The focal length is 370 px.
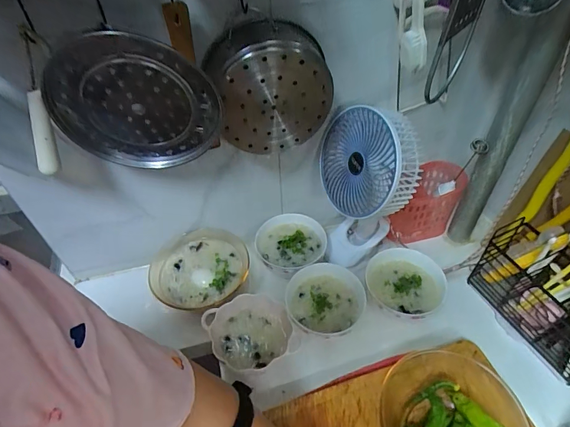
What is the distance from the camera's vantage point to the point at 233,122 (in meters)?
0.485

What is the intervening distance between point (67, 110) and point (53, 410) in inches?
13.14

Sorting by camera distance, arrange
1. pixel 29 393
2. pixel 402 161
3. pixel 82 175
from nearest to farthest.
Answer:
pixel 29 393
pixel 402 161
pixel 82 175

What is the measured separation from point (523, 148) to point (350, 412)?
0.471 meters

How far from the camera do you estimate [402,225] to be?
70.3 cm

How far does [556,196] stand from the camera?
21.62 inches

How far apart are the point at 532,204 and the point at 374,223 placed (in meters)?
0.248

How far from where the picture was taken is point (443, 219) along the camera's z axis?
0.727 meters

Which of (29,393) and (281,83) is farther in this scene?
(281,83)

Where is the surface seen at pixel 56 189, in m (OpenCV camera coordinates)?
(-0.341, -0.037, 0.557)

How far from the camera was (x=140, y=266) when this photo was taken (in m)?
0.709

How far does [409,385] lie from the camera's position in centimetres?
53.4

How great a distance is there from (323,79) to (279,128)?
0.085 metres

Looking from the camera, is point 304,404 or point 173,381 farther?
point 304,404

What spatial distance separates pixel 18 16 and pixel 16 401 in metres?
0.379

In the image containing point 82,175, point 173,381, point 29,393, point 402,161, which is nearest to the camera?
point 29,393

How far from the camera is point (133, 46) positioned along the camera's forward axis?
1.233 ft

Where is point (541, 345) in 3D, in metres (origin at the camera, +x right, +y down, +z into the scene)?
(0.392, 0.201, 0.570)

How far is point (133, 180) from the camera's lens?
1.883 ft

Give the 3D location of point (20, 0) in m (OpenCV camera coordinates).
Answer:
(-0.265, -0.214, 0.374)

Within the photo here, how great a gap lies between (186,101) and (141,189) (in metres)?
0.214

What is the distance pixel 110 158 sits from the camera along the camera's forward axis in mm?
498
